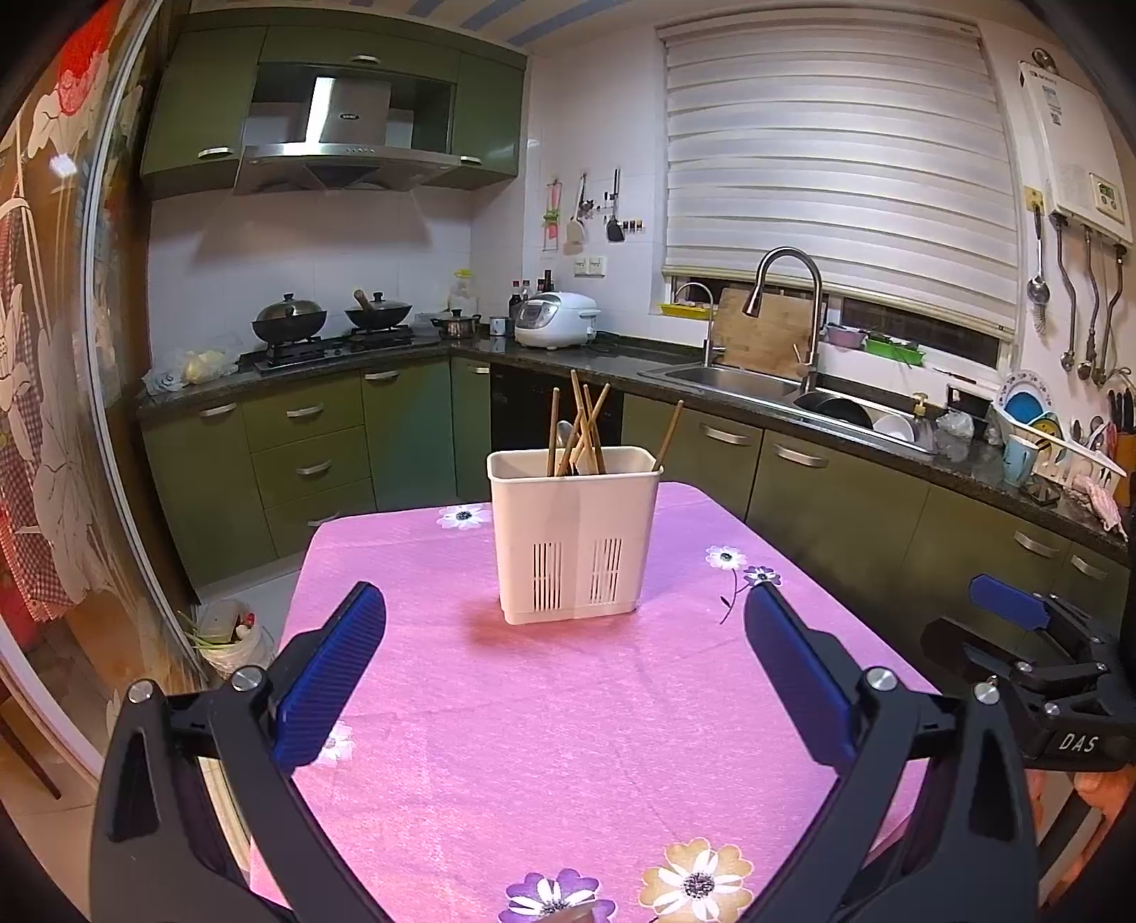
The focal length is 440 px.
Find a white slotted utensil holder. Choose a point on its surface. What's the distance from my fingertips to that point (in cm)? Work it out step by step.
Where the fingertips would meet: at (564, 580), depth ≈ 13.1 cm
White slotted utensil holder: at (576, 537), depth ≈ 36.9 cm
Forward = object depth − fingertip depth = 36.9 − 13.1 = 23.8 cm
Right of the fingertips ≈ 1.0 cm
Down from the fingertips ≈ 2.5 cm
Distance = √(forward² + right² + down²) = √(23.8² + 1.0² + 2.5²) = 24.0 cm
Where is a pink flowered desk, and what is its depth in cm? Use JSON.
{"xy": [554, 746], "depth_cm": 27.6}
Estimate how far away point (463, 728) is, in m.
0.286
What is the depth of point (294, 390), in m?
1.306
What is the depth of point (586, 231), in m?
1.768
